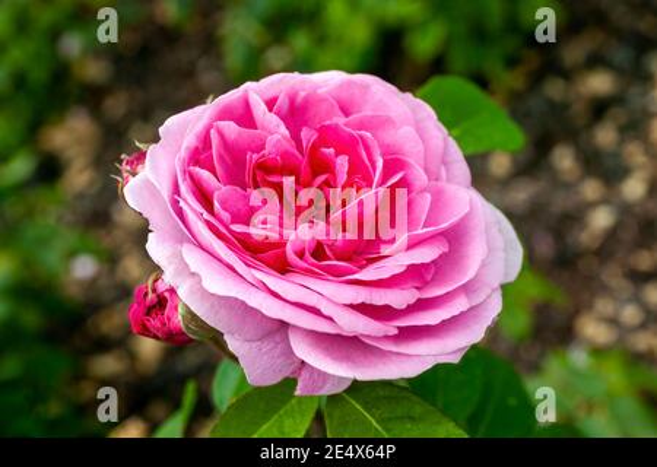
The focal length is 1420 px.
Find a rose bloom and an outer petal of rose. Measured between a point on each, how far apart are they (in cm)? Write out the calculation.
Rose bloom: pixel (326, 276), depth ≈ 31.8 cm
Outer petal of rose: pixel (359, 356), depth ≈ 31.8 cm
Difference in the image plane ≈ 1.9 cm
Depth difference = 31.8 - 31.8 = 0.0 cm
Straight-line distance = √(difference in the image plane² + depth difference²) = √(1.9² + 0.0²) = 1.9 cm
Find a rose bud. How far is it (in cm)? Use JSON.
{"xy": [158, 313], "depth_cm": 33.8}
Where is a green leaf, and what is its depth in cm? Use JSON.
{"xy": [384, 415], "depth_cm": 34.9}
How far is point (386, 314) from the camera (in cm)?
32.3
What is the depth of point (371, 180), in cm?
33.6
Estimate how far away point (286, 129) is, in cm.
33.8
